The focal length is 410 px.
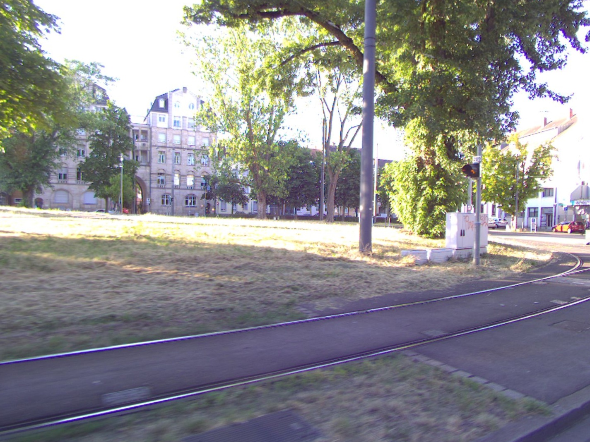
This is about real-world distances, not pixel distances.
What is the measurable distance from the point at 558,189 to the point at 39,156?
66.3m

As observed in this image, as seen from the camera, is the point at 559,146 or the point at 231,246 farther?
the point at 559,146

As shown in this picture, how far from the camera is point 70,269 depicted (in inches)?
285

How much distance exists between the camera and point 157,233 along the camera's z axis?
12041 millimetres

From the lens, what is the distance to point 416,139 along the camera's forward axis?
50.7ft

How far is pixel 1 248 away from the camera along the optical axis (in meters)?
8.39

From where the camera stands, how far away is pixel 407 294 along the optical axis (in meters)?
7.42

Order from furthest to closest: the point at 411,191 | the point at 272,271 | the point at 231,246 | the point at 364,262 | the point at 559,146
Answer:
1. the point at 559,146
2. the point at 411,191
3. the point at 231,246
4. the point at 364,262
5. the point at 272,271

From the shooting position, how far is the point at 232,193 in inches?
2785

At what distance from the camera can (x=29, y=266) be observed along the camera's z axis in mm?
7255

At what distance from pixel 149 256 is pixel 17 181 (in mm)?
49553

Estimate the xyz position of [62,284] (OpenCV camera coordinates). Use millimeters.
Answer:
(-3523, 919, 6117)

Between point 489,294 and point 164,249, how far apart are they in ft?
22.0

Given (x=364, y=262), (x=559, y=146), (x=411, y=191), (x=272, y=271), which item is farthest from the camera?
(x=559, y=146)

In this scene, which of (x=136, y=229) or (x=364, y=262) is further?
(x=136, y=229)

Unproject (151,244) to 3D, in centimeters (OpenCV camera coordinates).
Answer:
(-356, 57, 1008)

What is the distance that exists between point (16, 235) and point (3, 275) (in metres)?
4.96

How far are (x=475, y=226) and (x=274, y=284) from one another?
6.71m

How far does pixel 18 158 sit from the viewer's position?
48002 mm

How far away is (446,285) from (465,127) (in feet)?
26.0

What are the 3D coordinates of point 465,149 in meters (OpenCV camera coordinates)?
(5.93, -2.40, 14.28)

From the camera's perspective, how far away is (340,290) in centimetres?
731
